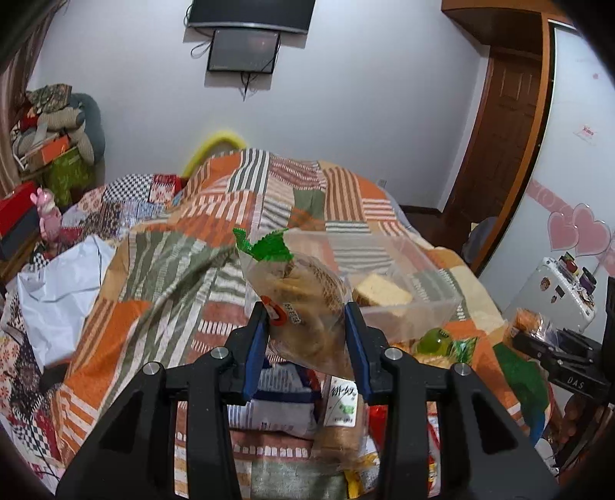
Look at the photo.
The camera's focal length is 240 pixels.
<question>Depth estimate for point column 338, row 315, please.</question>
<answer>It's roughly 107 millimeters from the lens.</answer>
<question>What's the z-distance of point column 269, row 204 from the camera?</question>
<answer>567 millimeters or so.</answer>
<question>nearer the camera? point column 470, row 249 or point column 301, row 404</question>
<answer>Point column 301, row 404 is closest.</answer>
